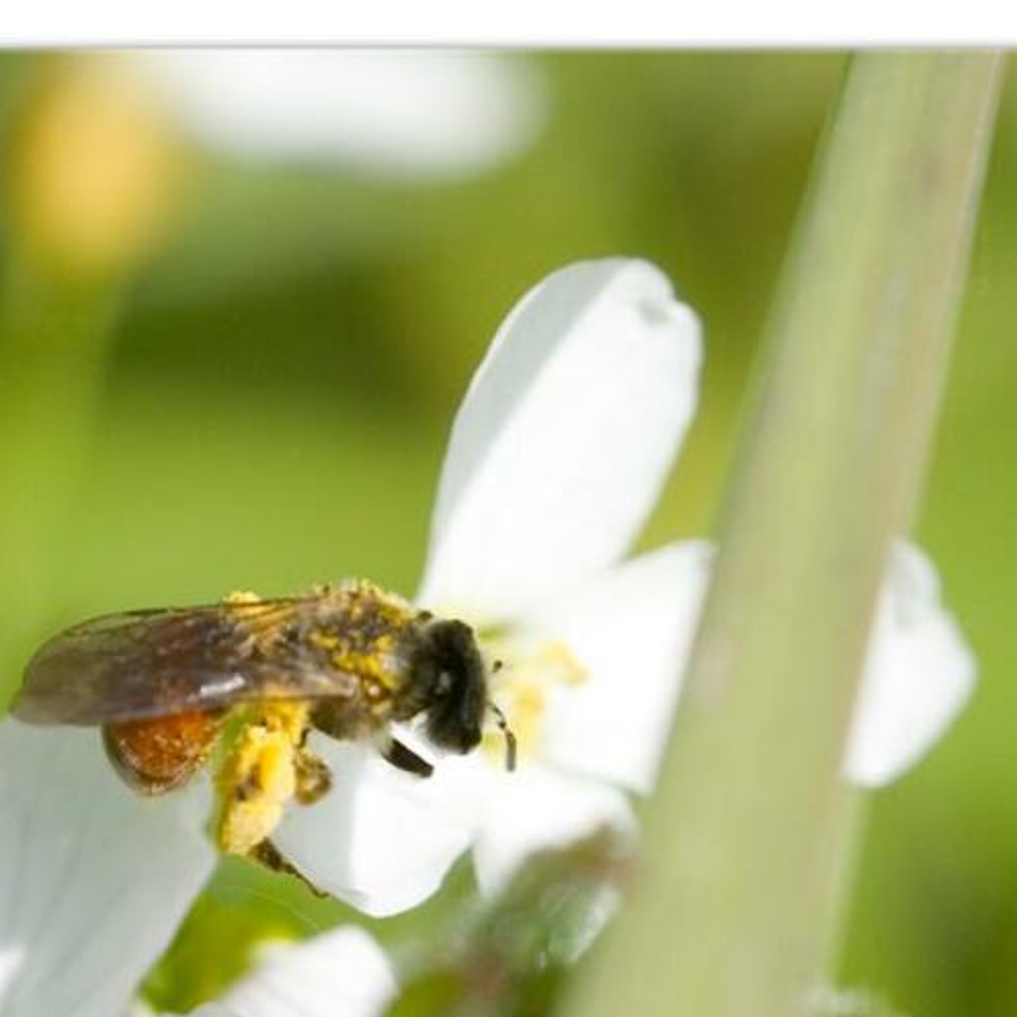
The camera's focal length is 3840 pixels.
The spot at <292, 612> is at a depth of 77 mm.
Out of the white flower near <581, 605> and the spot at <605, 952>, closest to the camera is the spot at <605, 952>.
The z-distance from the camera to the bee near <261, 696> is 74 mm.
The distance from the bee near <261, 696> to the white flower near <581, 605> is 10 mm.
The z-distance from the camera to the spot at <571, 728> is 83 mm.
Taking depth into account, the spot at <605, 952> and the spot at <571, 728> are 33 mm apart.
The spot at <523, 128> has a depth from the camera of 112 mm.
